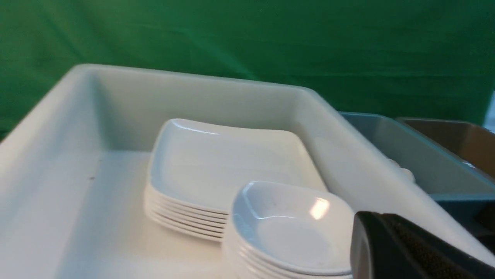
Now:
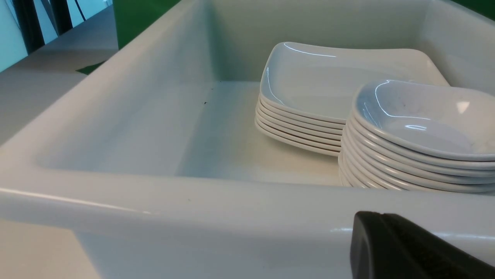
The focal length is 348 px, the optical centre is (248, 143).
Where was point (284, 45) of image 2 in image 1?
[173, 123]
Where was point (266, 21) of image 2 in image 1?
[159, 97]
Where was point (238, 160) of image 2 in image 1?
[124, 250]
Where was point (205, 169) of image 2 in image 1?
[87, 264]
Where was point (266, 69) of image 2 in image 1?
[156, 150]
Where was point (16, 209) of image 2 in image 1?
out of view
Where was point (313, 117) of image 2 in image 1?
[199, 208]
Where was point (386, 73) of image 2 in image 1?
[265, 154]
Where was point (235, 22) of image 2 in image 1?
[127, 96]
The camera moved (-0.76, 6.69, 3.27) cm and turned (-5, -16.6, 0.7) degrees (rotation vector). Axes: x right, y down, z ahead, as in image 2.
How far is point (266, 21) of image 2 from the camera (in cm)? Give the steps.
Match in image 1: (159, 97)
Lens distortion: small
Without the rotation = (159, 97) rotated by (5, 16.6, -0.7) degrees = (260, 68)
Parallax in y = 68 − 21 = 47 px
Pixels from centre = 68 − 143 = -75 px
Depth = (focal length × move down − pixels from centre × move ahead) / parallax = (348 × 6.69 − (-75) × 3.27) / 47 = (2328.12 − (-245.25)) / 47 = 2573.37 / 47 = 54.8 cm
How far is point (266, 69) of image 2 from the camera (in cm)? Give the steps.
Match in image 1: (156, 150)
Lens distortion: small
Without the rotation = (156, 150) rotated by (5, 16.6, -0.7) degrees = (259, 120)
Parallax in y = 120 − 69 = 51 px
Pixels from centre = 120 − 143 = -23 px
Depth = (focal length × move down − pixels from centre × move ahead) / parallax = (348 × 6.69 − (-23) × 3.27) / 51 = (2328.12 − (-75.21)) / 51 = 2403.33 / 51 = 47.1 cm
